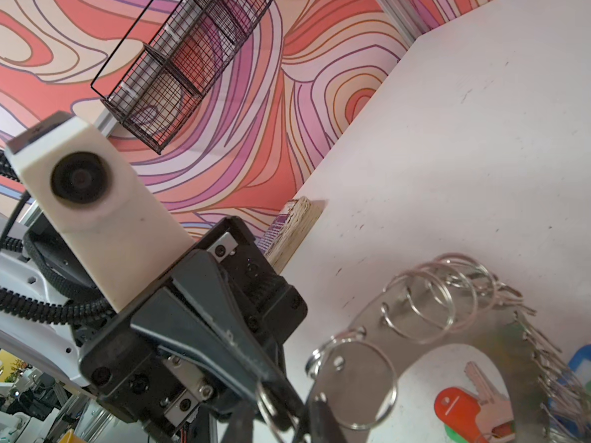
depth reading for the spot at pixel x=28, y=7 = 560 millimeters.
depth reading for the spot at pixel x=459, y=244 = 298 millimeters.
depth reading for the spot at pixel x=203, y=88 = 632 millimeters.
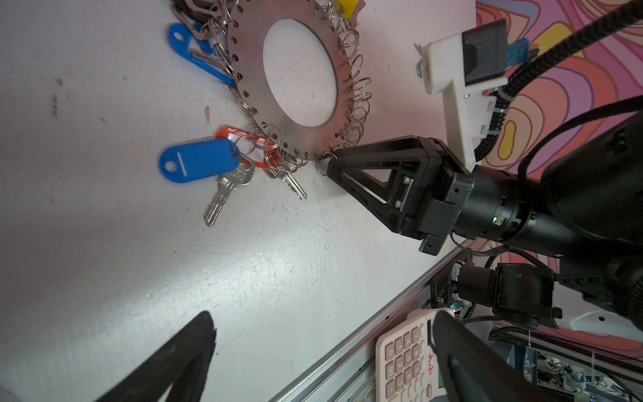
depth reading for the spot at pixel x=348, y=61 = 245 millimeters.
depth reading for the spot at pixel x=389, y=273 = 307 millimeters.
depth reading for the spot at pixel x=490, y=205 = 182 millimeters.
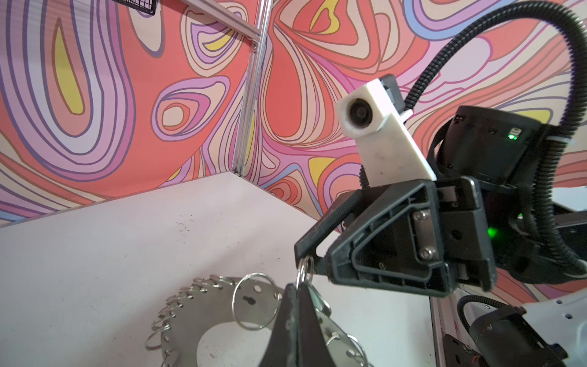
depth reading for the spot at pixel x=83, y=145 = 441 millimeters.
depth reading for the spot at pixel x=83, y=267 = 333 millimeters.
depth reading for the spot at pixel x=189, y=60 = 556 millimeters.
